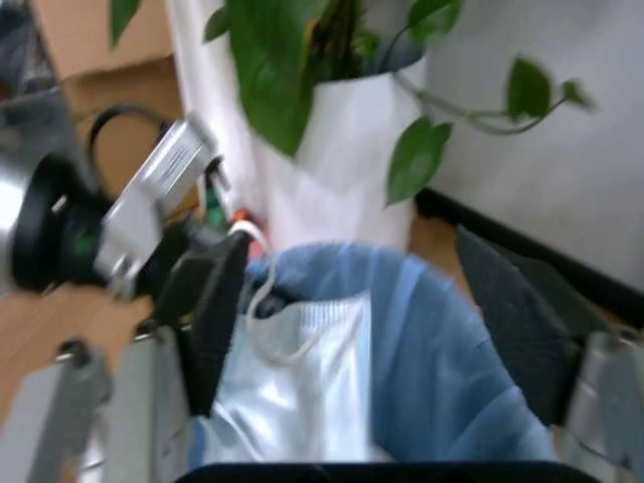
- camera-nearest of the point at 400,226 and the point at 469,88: The point at 400,226
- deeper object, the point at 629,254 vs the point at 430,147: The point at 629,254
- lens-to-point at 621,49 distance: 0.591 m
